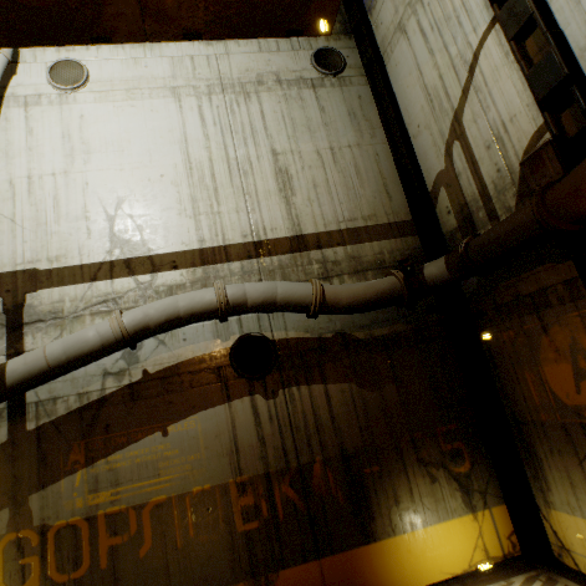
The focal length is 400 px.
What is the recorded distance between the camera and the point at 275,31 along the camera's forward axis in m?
4.19

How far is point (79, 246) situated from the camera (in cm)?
701

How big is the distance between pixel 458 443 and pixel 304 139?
21.8ft

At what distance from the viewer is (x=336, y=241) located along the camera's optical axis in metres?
7.97

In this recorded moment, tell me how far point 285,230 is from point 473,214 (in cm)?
337

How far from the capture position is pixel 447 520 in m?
6.91

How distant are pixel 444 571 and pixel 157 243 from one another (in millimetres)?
7386

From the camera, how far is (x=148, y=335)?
19.0 feet

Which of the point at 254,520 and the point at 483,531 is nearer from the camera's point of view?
the point at 254,520

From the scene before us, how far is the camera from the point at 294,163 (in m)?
8.29

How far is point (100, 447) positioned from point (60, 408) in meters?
0.90

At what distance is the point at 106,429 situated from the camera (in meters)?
6.31

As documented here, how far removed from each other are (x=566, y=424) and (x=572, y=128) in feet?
13.2

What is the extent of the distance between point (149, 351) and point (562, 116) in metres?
6.86

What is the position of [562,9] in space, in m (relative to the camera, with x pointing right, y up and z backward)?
(3.25, 3.44, -4.88)

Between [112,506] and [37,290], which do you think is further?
[37,290]

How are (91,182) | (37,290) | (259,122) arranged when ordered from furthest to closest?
(259,122)
(91,182)
(37,290)

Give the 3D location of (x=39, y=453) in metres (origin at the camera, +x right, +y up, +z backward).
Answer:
(-3.94, -2.47, -6.05)

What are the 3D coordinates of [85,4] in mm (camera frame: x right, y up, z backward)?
(-1886, 2619, -3443)

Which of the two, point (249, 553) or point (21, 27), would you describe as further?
point (249, 553)

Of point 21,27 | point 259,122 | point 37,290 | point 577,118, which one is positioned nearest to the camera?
point 21,27

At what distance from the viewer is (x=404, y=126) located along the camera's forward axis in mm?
8453

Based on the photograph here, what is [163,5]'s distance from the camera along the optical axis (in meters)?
3.63
